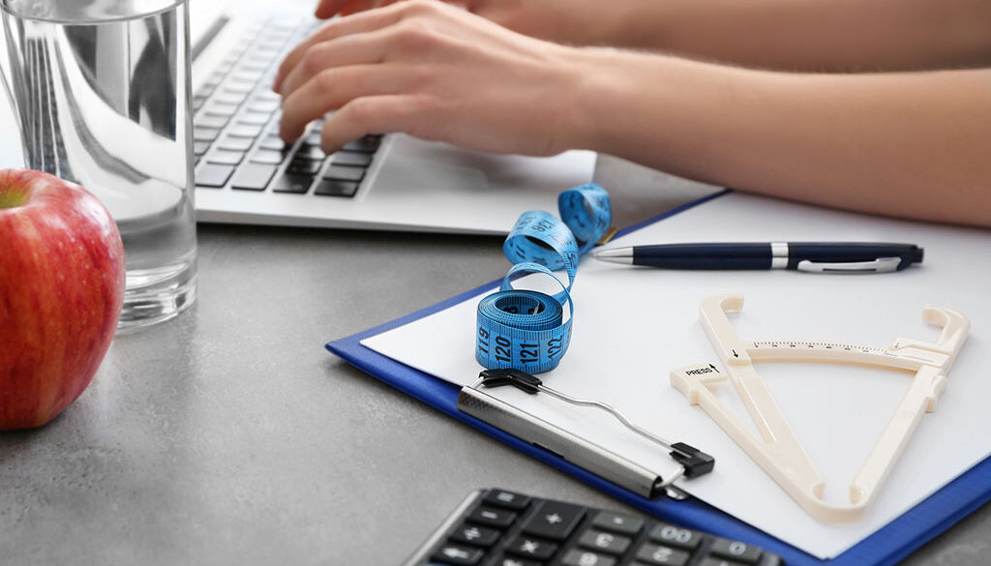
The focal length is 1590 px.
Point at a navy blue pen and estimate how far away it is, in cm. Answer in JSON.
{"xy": [770, 256], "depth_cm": 68.5}
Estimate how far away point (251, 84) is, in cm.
87.5
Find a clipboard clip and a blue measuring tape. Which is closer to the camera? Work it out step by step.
Clipboard clip: at (575, 442), depth ≈ 55.5 cm
Blue measuring tape: at (532, 311), depth ≈ 62.8 cm
Depths: 55.5 < 62.8
Answer: clipboard clip
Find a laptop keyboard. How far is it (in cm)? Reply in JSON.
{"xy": [255, 127], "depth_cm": 81.3}
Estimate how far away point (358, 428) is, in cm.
57.9
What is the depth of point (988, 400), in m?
0.593
